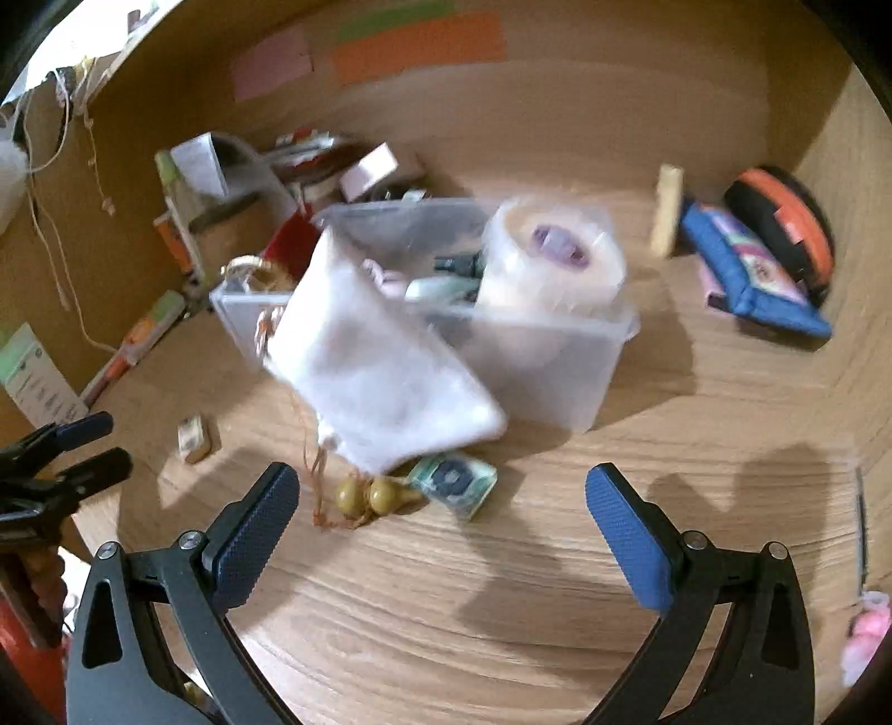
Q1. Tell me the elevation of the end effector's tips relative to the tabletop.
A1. The tips are 0.040 m up.

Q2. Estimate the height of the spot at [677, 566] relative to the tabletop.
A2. Its height is 0.080 m.

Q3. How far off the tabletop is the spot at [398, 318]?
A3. Its height is 0.081 m.

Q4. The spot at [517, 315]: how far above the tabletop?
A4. It's 0.073 m up.

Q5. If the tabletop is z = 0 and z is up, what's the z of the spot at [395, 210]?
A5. It's 0.068 m up.

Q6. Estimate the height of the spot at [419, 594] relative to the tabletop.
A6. Its height is 0.000 m.

